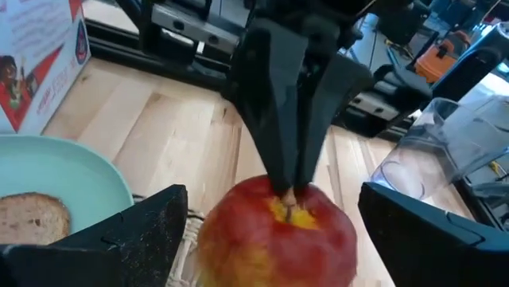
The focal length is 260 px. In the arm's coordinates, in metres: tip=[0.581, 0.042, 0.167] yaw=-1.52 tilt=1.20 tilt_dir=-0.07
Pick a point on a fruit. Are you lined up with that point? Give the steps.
Fruit: at (277, 231)
Spot straight below the gripper: (271, 199)
Offset right in the image ≈ 0.001 m
Offset up in the image ≈ -0.016 m
Image right, in the arm's axes = (cos(yaw), sin(yaw)) = (cos(-1.52), sin(-1.52)) = (0.051, -0.999)
Image up, in the arm's axes = (-sin(yaw), cos(yaw)) = (0.999, 0.051)
Move = offset right × image right + offset up × image up = 0.001 × (0.051, -0.999) + (-0.016) × (0.999, 0.051) = (-0.016, -0.002) m
Target = tip + move = (0.581, 0.042) + (-0.016, -0.002) = (0.565, 0.040) m
Distance to move = √((-0.016)² + (-0.002)²) = 0.016 m
Lined up (within 0.02 m)? 0.016 < 0.02, so yes
